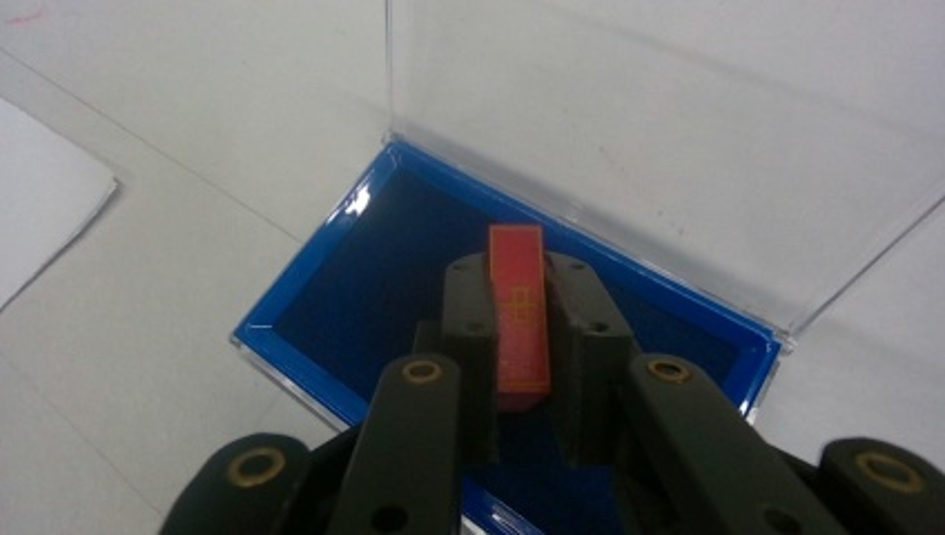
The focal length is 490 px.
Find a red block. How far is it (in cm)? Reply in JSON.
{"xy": [515, 250], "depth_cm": 9.9}
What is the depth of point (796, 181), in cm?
16.0
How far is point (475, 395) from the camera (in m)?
0.078
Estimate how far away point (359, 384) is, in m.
0.136
